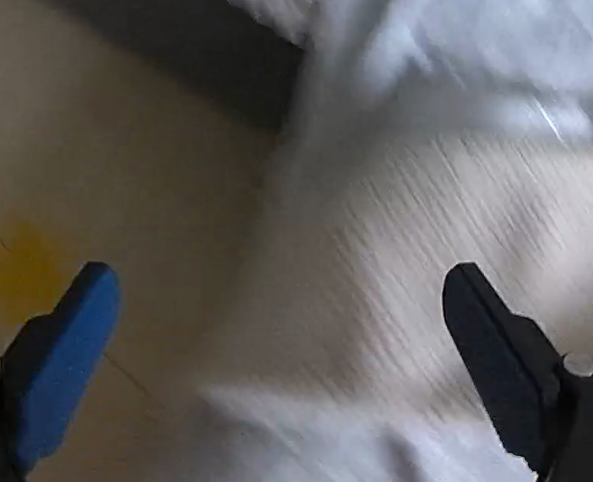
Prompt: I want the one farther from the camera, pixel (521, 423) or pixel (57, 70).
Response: pixel (57, 70)

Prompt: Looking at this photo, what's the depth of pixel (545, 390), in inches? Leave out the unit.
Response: 2.8

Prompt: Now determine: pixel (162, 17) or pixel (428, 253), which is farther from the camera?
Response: pixel (162, 17)

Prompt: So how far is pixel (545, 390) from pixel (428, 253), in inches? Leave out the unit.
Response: 6.9

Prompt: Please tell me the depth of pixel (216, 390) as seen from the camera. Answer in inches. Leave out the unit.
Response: 9.3

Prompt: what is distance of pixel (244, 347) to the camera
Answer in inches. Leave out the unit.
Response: 9.7

